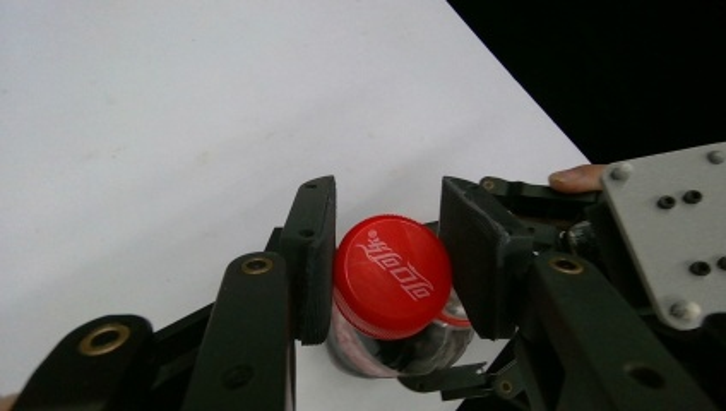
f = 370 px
### What is the distance between the camera and the bottle at x=403, y=348? A rough figure will do. Don't use digits.
sixteen centimetres

### Estimate the distance between the camera and the red cap at x=392, y=276. A rough figure will do. Don't use digits.
eight centimetres

### which is deeper the spot at pixel x=351, y=81 or the spot at pixel x=523, y=202
the spot at pixel x=351, y=81

### How far away from the viewer does the spot at pixel x=483, y=48 sit? A rough figure will do. Don't use digits.
forty-eight centimetres

### how far apart the bottle at x=403, y=348 and the red cap at x=392, y=276
A rough figure will do. Don't use digits.
eight centimetres

### Tell me the distance from the viewpoint to the spot at pixel x=77, y=268. A rough figure will do. Don't use digits.
twenty-three centimetres

### The spot at pixel x=23, y=125 closer than the spot at pixel x=641, y=228?
no

